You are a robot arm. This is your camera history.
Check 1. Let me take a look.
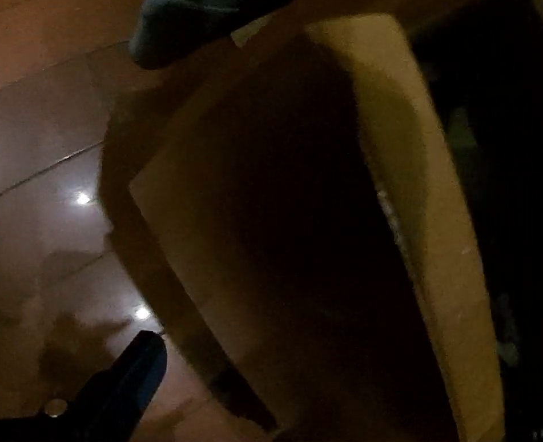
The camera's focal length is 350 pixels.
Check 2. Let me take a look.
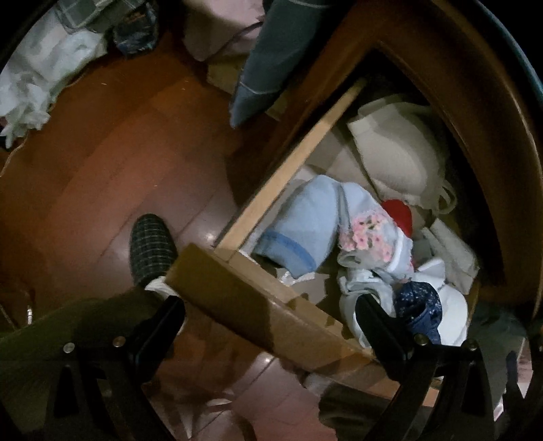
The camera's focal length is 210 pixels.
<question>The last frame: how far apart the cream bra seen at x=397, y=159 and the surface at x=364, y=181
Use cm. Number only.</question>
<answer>5.1</answer>
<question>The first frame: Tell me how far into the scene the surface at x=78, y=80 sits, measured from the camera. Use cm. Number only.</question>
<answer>28.6</answer>
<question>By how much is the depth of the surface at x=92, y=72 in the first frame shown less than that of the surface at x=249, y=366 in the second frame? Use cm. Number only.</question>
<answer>10.5</answer>
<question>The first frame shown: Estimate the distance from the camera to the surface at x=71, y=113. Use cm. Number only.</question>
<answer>27.8</answer>
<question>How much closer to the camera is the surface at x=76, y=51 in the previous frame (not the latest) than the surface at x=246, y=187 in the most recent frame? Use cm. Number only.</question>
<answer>16.2</answer>
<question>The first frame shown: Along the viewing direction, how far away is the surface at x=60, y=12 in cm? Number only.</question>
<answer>29.0</answer>
